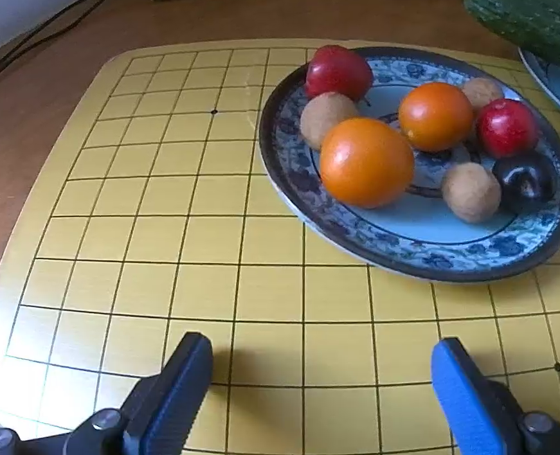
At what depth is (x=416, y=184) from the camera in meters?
0.159

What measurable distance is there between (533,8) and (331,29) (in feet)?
0.469

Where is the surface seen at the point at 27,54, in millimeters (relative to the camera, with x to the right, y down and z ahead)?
(-237, -158, 284)

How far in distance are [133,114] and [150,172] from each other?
51 millimetres

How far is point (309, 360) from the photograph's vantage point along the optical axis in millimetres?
122

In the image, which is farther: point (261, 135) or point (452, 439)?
point (261, 135)

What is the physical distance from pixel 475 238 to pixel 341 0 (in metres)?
0.254

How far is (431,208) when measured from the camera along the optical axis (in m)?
0.151

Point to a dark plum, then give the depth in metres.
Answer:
[524,182], 0.132 metres

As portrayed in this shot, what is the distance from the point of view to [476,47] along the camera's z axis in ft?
0.805

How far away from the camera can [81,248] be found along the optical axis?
0.500 feet

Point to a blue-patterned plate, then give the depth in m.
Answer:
(404, 243), 0.140 m

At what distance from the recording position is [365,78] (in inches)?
6.54

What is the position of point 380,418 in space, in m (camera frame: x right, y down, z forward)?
(0.030, 0.060, 0.110)

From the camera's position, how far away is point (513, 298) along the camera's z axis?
0.130 meters

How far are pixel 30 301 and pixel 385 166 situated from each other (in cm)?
15.0

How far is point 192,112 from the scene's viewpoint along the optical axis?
0.198 m

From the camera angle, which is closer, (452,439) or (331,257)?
(452,439)

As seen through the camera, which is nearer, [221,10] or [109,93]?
[109,93]
